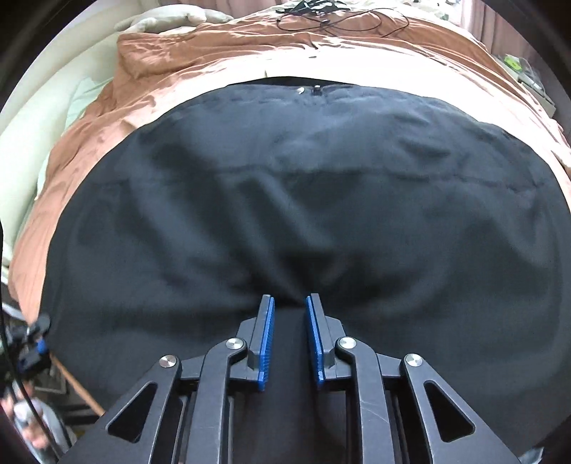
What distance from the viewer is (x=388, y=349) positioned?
0.307ft

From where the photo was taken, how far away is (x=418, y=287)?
10.1cm

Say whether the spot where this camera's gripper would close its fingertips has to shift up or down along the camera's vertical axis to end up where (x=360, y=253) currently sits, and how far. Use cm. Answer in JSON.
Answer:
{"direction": "up", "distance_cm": 3.2}

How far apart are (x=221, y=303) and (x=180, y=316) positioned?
0.029m

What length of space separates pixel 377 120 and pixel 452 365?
0.181 metres

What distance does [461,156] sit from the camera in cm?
12.6

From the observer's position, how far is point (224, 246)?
13.0 cm

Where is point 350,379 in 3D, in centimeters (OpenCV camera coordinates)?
(2.2, 4.8, 6.5)

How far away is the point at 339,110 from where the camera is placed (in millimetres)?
165

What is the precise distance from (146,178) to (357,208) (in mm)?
182

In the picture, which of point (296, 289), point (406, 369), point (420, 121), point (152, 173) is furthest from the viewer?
point (152, 173)

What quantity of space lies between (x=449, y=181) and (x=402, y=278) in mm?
85

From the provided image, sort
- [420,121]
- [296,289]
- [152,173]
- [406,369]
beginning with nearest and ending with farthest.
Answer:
[406,369] < [296,289] < [420,121] < [152,173]

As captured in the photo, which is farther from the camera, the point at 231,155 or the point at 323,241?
the point at 231,155

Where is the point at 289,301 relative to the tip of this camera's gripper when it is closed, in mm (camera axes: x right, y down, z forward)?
(0, -6, -13)

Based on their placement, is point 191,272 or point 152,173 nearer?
point 191,272

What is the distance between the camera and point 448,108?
0.490 ft

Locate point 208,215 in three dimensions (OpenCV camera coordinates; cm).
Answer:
(-5.4, -2.1, 14.1)

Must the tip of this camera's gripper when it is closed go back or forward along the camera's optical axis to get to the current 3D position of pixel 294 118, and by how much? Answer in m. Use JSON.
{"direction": "forward", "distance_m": 0.039}

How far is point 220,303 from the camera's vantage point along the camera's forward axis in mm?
116

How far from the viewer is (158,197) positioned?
0.156 metres

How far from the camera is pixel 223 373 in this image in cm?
6.3

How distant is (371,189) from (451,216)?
2.26 inches

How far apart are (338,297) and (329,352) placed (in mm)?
40

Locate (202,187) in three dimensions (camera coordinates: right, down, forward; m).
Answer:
(-0.064, -0.042, 0.150)

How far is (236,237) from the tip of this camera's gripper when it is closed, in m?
0.052
